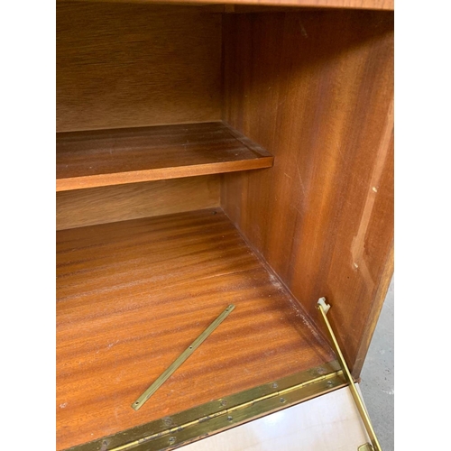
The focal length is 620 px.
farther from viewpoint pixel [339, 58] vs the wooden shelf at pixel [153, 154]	The wooden shelf at pixel [153, 154].
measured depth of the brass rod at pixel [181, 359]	83.6 centimeters.
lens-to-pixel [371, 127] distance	71.5 centimeters.
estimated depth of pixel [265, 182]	97.0 centimeters.
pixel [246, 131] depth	101.3 centimeters.
